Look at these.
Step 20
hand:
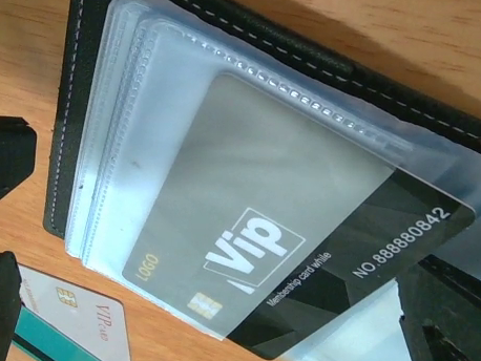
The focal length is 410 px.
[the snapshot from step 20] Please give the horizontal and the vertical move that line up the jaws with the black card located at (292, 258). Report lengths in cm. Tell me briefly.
About 2.0cm right and 0.3cm up.
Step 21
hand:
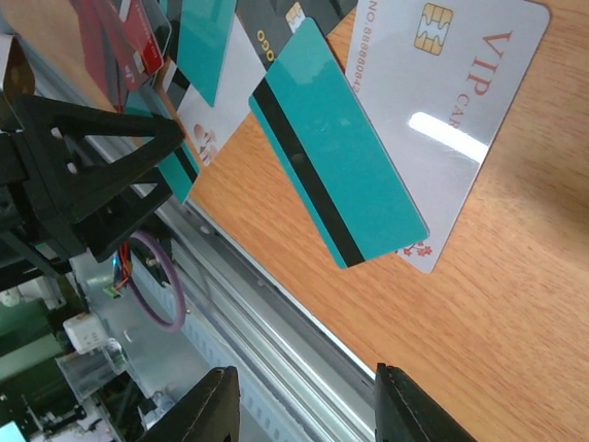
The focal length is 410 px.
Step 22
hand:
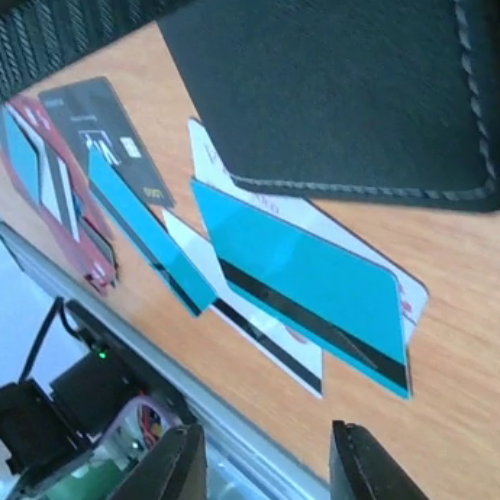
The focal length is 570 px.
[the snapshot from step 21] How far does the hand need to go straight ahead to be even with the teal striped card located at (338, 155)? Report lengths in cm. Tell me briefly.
Approximately 8.1cm.
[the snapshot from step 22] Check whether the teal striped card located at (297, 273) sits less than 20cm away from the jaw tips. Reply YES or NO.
YES
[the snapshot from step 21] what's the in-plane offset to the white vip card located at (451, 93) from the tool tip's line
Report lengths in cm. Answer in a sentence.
The offset is 4.0cm right and 6.1cm up.
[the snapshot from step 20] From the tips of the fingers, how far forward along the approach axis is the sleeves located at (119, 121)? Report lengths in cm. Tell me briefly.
Around 1.2cm to go.
